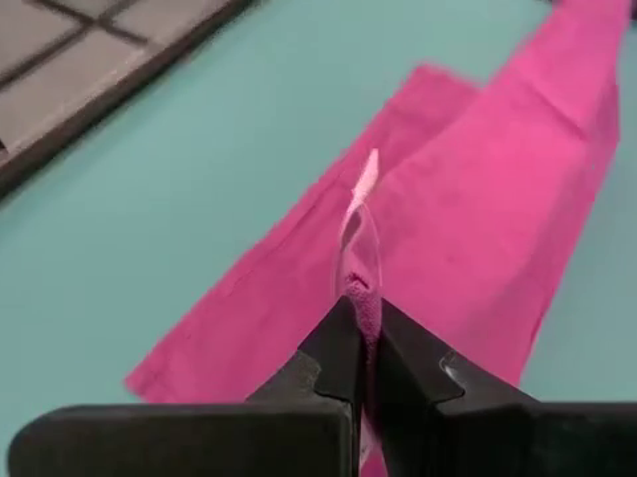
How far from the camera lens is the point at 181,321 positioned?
11.96 inches

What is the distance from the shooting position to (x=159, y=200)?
364mm

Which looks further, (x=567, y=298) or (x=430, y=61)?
(x=430, y=61)

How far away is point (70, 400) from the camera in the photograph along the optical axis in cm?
26.6

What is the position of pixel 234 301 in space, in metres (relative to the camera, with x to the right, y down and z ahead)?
(-0.062, 0.046, 0.316)

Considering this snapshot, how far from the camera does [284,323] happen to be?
30.9 centimetres

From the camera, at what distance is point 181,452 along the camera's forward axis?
0.118 feet

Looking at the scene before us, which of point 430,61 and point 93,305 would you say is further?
point 430,61

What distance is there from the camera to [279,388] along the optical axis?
0.061 metres

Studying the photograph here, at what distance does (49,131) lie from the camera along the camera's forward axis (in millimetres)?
377

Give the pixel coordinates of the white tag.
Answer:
[368,175]

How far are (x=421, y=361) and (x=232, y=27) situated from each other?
538 mm

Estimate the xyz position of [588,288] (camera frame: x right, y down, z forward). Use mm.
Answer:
(225, 42, 353)

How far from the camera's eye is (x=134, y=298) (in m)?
0.311

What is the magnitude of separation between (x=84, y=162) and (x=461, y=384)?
39.9cm

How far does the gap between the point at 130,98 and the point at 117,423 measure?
456mm

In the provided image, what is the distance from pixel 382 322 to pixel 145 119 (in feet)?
1.304
